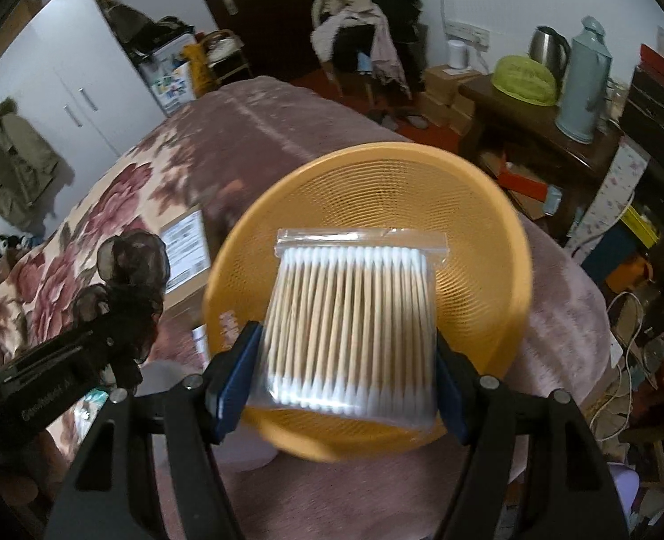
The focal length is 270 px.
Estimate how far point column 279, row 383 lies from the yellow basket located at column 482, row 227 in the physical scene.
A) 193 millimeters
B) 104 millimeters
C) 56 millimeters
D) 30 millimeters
A)
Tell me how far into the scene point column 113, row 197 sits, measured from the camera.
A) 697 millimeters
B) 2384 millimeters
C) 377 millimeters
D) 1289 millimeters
A)
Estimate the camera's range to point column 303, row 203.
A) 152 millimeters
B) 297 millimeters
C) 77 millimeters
B)
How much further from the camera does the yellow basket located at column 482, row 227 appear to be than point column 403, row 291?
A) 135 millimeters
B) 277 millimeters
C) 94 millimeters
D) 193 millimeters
C)
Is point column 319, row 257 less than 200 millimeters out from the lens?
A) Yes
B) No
A)
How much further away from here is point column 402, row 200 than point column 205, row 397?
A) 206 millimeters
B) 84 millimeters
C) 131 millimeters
A)
